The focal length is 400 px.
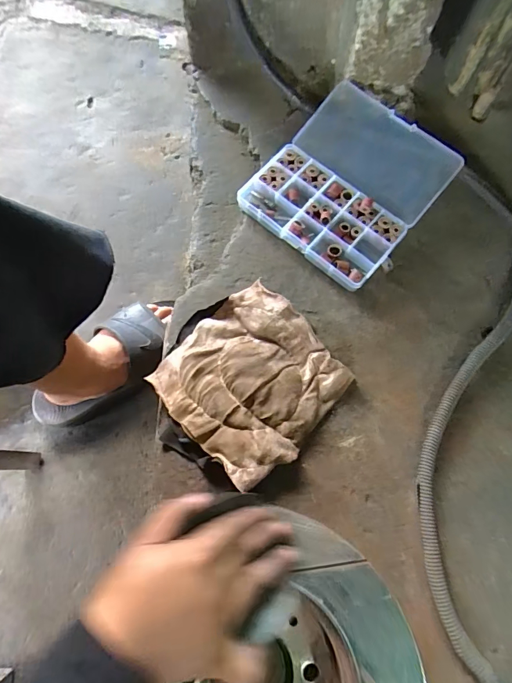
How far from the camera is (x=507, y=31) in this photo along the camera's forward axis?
1.261 feet

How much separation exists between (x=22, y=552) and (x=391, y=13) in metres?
0.796

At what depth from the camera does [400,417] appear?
39.6cm

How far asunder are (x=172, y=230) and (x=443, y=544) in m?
0.606

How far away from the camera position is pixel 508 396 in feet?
1.310

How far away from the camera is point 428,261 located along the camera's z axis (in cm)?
44.4

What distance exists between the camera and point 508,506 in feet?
1.217

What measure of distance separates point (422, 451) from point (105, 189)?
68.8 cm

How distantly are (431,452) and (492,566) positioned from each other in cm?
10.8

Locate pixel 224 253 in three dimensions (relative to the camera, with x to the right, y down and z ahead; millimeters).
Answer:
(-35, -99, 447)

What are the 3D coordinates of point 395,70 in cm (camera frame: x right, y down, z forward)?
(16.1, -31.4, 46.1)

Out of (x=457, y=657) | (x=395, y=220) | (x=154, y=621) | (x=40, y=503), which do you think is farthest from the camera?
(x=40, y=503)

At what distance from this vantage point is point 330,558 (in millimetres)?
317

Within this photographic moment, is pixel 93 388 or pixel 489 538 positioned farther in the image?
pixel 93 388

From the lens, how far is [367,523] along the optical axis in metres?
0.366

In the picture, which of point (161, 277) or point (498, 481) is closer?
point (498, 481)

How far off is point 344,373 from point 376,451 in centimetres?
8.1

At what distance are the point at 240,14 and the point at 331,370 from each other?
0.424 metres

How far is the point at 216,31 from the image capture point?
47.8cm

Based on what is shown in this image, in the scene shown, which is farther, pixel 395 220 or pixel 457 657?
pixel 395 220

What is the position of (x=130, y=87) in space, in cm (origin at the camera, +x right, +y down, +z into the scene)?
(-25.4, -51.3, 80.4)

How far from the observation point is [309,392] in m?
0.386

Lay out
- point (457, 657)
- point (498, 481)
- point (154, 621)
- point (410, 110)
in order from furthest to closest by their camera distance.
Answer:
point (410, 110), point (498, 481), point (457, 657), point (154, 621)
